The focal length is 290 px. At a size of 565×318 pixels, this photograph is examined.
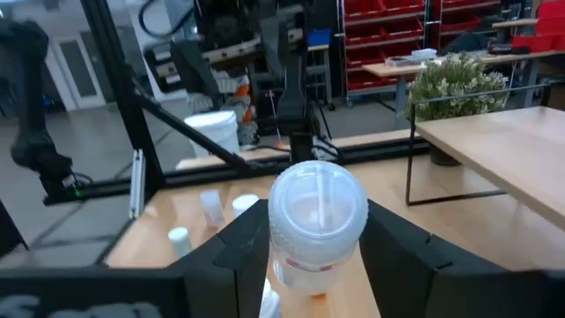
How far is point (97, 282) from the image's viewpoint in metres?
0.035

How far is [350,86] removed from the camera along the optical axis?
440.3 cm

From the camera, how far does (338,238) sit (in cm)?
9.2

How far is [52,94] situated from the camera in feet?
15.272

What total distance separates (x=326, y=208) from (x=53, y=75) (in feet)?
19.701

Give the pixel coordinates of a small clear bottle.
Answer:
[315,224]

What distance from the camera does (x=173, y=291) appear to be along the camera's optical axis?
0.035m

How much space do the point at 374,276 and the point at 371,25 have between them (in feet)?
14.485

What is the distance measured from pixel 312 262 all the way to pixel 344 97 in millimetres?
4644

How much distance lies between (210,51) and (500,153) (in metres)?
0.340

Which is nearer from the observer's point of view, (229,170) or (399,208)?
(399,208)

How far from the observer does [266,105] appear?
160.09 inches

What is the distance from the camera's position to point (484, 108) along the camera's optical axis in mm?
493

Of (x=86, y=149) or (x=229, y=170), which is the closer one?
(x=229, y=170)

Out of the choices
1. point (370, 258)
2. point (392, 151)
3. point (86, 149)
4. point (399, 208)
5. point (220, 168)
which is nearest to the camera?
point (370, 258)

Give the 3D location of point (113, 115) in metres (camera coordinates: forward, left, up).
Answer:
(5.161, 3.092, 0.828)

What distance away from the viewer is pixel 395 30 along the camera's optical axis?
3.912 m

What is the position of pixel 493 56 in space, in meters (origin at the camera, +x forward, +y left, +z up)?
(2.413, -1.787, 0.893)
